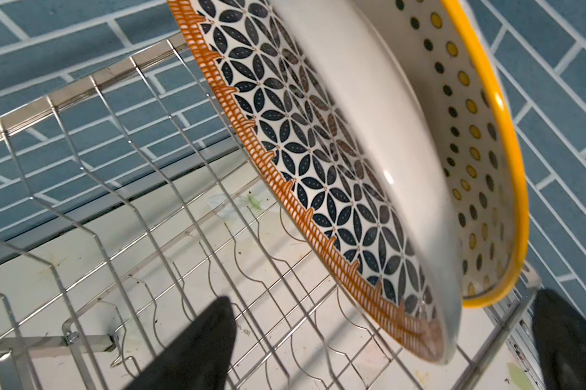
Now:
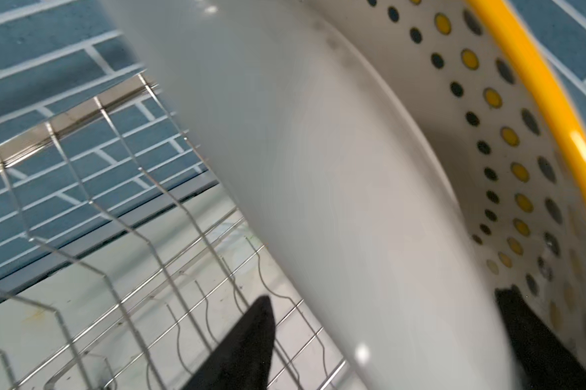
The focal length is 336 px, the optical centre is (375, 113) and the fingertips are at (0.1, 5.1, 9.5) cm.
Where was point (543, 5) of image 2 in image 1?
out of view
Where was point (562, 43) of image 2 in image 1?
[537, 34]
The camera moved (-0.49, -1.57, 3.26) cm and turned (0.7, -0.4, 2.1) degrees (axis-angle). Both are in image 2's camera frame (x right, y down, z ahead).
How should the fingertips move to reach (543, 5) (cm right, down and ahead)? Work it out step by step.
Same point in image 1: out of view, so can't triangulate
Depth ≈ 27.2 cm
Right of the camera ≈ 13.6 cm
Down from the camera ≈ -8.2 cm
Offset = (right, down, depth) − fingertips = (13.6, -8.2, 27.2) − (0.1, 5.1, 9.5) = (13.5, -13.3, 17.7) cm
Would closing now pinch that exact spot? no
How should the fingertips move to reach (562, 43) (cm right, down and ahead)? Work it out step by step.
Same point in image 1: (537, 34)
Lens distortion: small
With the camera's turn undone = (537, 34) rotated by (-0.7, 0.4, -2.1) degrees = (536, 32)
Parallax in x = 536 − 562 = -26 px
Pixels from centre = 536 − 375 = 161 px
Depth = (focal length × move right − pixels from centre × move ahead) ÷ parallax = (336 × (-0.49) − 161 × 3.26) ÷ (-26) = (-164.64 − 524.86) ÷ (-26) = -689.5 ÷ (-26) = 26.5 cm
Right of the camera ≈ 14.7 cm
Down from the camera ≈ -5.2 cm
Offset = (right, down, depth) − fingertips = (14.7, -5.2, 26.5) − (0.1, 5.1, 9.5) = (14.6, -10.3, 17.0) cm
Would closing now pinch that exact spot? no
